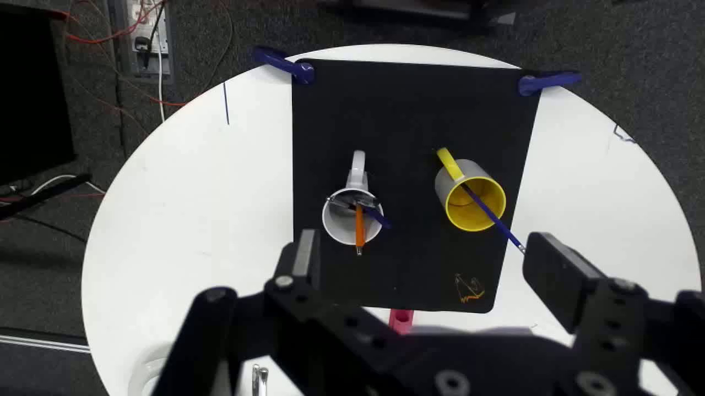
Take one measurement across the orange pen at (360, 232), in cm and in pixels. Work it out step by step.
Actual size ≈ 7.8 cm
Edges: (360, 204), (360, 255)
Size in pixels = 255 − 204 = 51 px
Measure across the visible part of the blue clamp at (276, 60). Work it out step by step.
Actual size ≈ 9.6 cm
Edges: (253, 50), (314, 77)
Size in pixels = √((314 − 253)² + (77 − 50)²) = 67 px
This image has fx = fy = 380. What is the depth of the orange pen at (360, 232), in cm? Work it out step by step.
Depth = focal length × actual size ÷ size in pixels = 380 × 7.8 ÷ 51 = 58.1 cm
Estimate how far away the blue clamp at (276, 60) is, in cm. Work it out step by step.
Depth = focal length × actual size ÷ size in pixels = 380 × 9.6 ÷ 67 = 54.4 cm
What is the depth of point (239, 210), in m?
0.65
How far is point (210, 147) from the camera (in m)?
0.61
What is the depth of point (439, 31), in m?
1.22
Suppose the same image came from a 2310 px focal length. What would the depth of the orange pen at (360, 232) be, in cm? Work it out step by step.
Depth = focal length × actual size ÷ size in pixels = 2310 × 7.8 ÷ 51 = 353.3 cm
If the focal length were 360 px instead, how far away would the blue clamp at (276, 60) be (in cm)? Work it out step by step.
Depth = focal length × actual size ÷ size in pixels = 360 × 9.6 ÷ 67 = 51.6 cm
